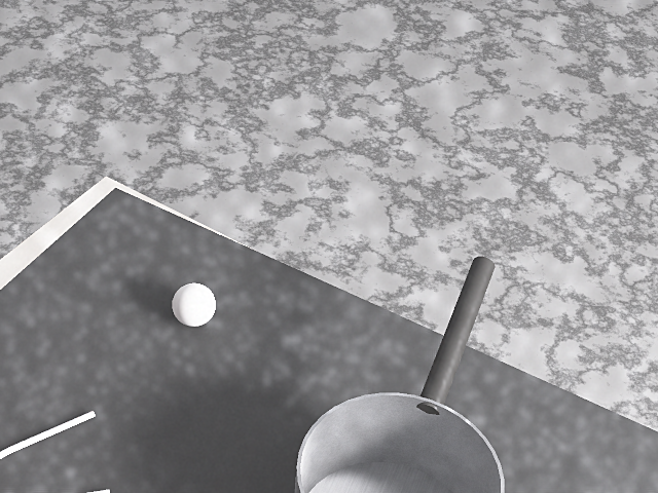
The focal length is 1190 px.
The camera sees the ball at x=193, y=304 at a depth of 1.16 meters.
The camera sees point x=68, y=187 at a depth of 2.70 meters.
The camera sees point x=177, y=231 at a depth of 1.29 meters.
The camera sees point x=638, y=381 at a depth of 2.43 meters.
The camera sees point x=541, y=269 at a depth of 2.65 meters.
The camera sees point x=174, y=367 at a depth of 1.15 meters.
